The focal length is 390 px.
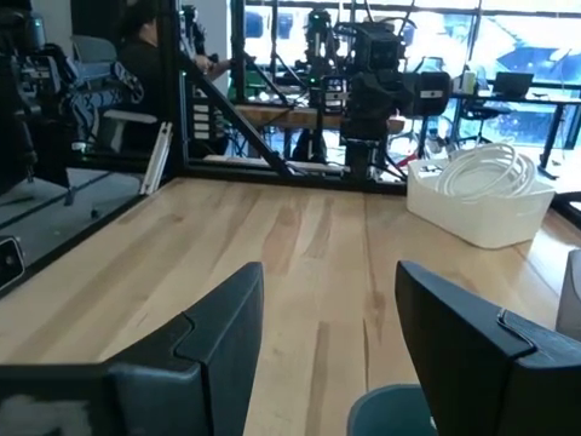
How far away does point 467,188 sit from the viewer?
1.962 ft

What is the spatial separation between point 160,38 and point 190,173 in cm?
24.7

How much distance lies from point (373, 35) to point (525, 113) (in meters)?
3.79

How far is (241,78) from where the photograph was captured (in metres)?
1.94

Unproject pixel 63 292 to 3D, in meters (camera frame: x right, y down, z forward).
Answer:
(-0.235, 0.077, 0.414)

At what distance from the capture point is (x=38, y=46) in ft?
2.56

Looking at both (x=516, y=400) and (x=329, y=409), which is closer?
(x=516, y=400)

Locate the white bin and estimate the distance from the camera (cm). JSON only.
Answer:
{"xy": [482, 191], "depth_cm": 57.3}

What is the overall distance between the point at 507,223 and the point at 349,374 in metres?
0.35

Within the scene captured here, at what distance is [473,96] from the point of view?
3.40m

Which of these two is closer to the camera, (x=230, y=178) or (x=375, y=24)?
(x=375, y=24)

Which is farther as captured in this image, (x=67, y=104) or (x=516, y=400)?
(x=67, y=104)

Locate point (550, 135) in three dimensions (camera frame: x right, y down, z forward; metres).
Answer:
(2.466, -0.787, 3.661)

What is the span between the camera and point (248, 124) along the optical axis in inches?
29.36

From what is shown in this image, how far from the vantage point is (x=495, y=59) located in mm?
3592

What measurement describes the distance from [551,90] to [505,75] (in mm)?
631

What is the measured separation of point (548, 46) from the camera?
3.48 metres

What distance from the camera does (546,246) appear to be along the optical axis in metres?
0.56
